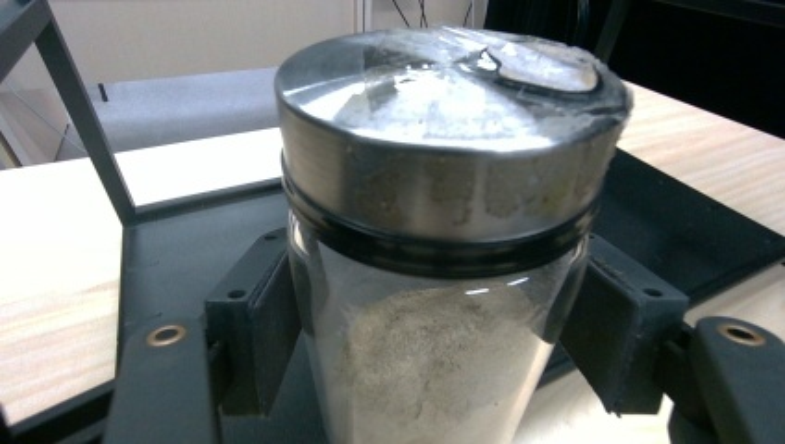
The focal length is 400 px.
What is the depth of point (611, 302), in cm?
7.4
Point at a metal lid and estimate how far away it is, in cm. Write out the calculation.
Pixel: (450, 124)
Endpoints: (284, 135), (619, 135)
Apparent size = 619 − 284 = 335 px
Physical size ≈ 3.9 cm
Depth = focal length × physical size / apparent size = 400 × 3.9 / 335 = 4.7 cm
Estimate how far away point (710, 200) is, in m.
0.304
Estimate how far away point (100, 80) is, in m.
1.303
